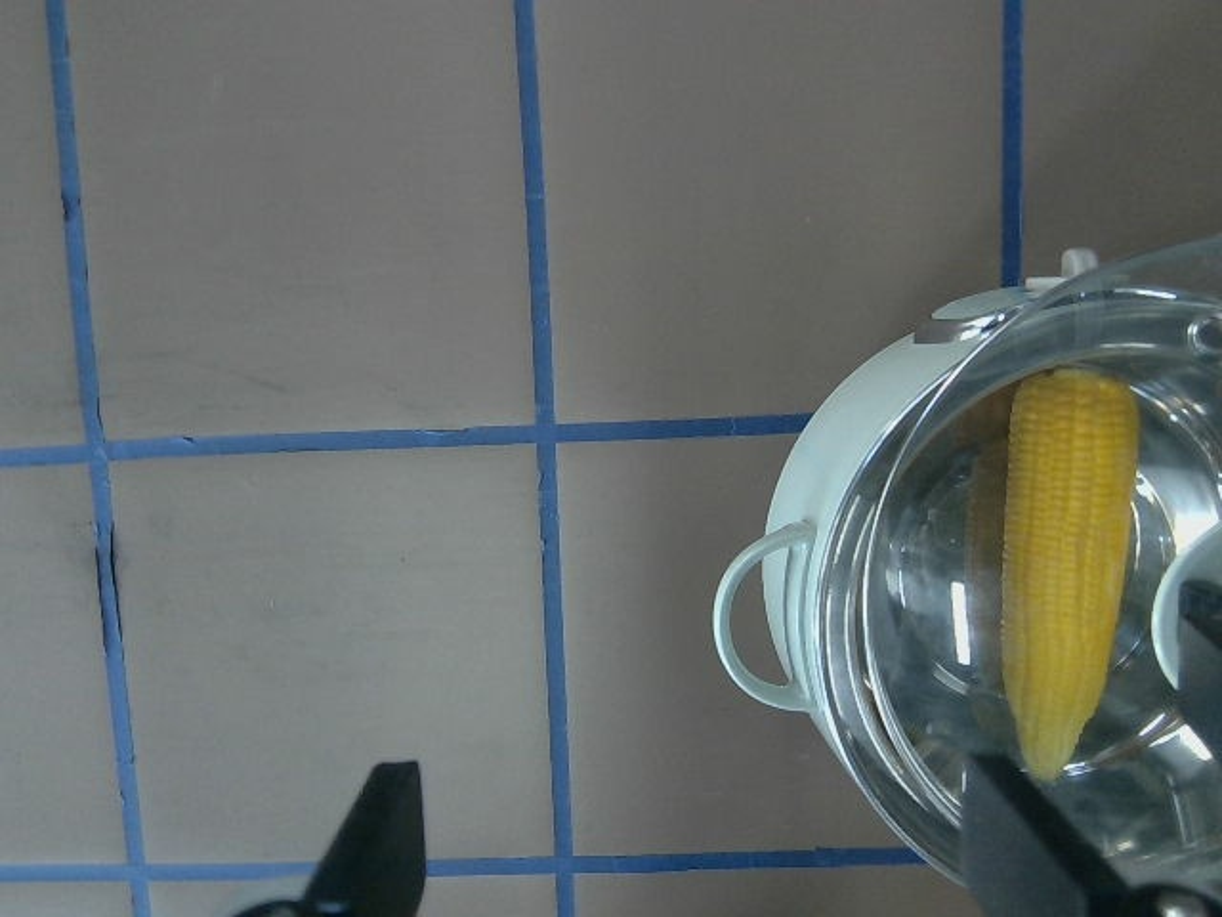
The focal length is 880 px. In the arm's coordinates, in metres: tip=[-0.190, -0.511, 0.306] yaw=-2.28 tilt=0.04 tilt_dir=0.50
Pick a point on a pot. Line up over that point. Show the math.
Pot: pixel (902, 459)
Spot straight below the gripper: (660, 516)
Offset right in the picture ~ 0.088 m
Offset up in the picture ~ 0.041 m
Picture right, in the arm's axes = (cos(yaw), sin(yaw)) = (cos(-2.28), sin(-2.28)) = (-0.651, -0.759)
Picture up, in the arm's axes = (-sin(yaw), cos(yaw)) = (0.759, -0.651)
Move = offset right * picture right + offset up * picture up = 0.088 * (-0.651, -0.759) + 0.041 * (0.759, -0.651) = (-0.026, -0.093) m
Target = tip + move = (-0.190, -0.511) + (-0.026, -0.093) = (-0.216, -0.604) m
Distance to move = sqrt((-0.026)**2 + (-0.093)**2) = 0.097 m
Lined up before the move (within 0.02 m)? 0.097 >= 0.02, so no
